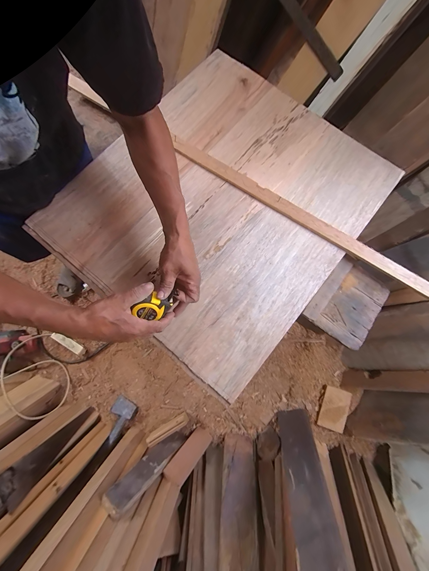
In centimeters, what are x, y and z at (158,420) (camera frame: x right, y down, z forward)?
(-25.2, 61.1, 106.1)

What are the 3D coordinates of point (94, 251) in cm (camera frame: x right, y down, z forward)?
(-27.4, -7.9, 53.6)

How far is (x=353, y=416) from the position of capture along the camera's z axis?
38.08 inches

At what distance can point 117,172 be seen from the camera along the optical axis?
0.58 metres

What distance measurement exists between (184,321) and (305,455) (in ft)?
2.24

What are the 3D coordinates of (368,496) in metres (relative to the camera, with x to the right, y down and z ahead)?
(0.552, 0.758, 0.841)

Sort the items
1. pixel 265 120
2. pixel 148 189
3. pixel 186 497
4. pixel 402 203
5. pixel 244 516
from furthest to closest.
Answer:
pixel 186 497 > pixel 244 516 > pixel 402 203 > pixel 265 120 > pixel 148 189

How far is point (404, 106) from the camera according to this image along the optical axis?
1.929 ft

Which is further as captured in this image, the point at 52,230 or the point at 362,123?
the point at 362,123

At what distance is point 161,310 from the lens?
436mm

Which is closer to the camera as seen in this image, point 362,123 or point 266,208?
point 266,208

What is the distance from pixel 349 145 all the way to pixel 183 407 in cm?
114.1

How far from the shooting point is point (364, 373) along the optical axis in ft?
3.11

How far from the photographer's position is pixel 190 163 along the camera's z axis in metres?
0.58

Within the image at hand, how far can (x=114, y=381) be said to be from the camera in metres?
1.11

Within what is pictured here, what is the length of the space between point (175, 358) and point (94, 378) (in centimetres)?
83.7

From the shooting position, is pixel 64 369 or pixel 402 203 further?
pixel 64 369

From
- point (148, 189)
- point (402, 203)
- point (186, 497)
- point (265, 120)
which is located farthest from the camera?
point (186, 497)

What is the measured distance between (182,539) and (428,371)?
100.5cm

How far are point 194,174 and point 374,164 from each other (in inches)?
18.40

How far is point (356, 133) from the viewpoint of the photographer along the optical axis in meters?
0.68

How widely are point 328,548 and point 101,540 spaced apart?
1.970ft

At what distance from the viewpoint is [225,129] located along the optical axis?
0.62m
